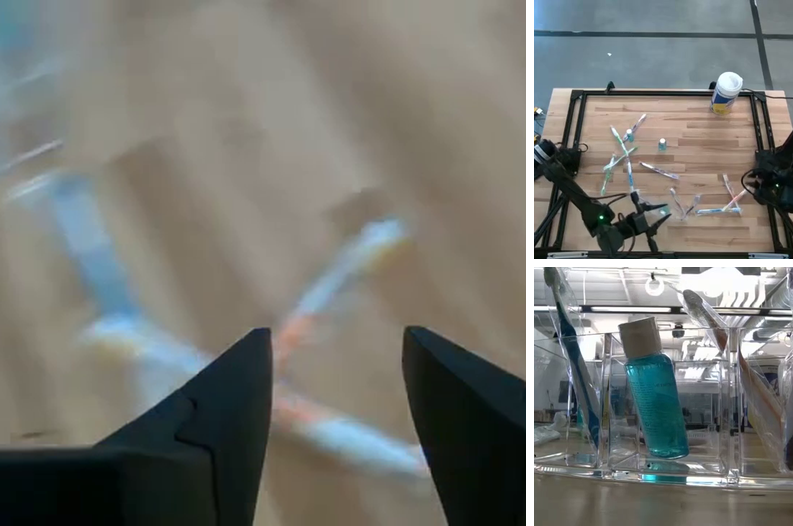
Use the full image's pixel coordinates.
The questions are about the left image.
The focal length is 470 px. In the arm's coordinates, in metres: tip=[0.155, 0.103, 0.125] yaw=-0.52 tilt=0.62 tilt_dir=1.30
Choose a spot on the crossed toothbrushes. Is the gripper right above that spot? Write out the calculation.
Crossed toothbrushes: at (327, 287)
Spot straight below the gripper: (367, 361)
Offset right in the picture ≈ -0.020 m
Offset up in the picture ≈ 0.041 m
Picture right, in the arm's axes = (cos(yaw), sin(yaw)) = (cos(-0.52), sin(-0.52)) = (0.868, -0.497)
Picture up, in the arm's axes = (-sin(yaw), cos(yaw)) = (0.497, 0.868)
Move = offset right * picture right + offset up * picture up = -0.020 * (0.868, -0.497) + 0.041 * (0.497, 0.868) = (0.003, 0.046) m
Target = tip + move = (0.155, 0.103) + (0.003, 0.046) = (0.158, 0.149) m
Distance to move = sqrt(0.003^2 + 0.046^2) = 0.046 m
Lined up (within 0.02 m)? 0.046 >= 0.02, so no
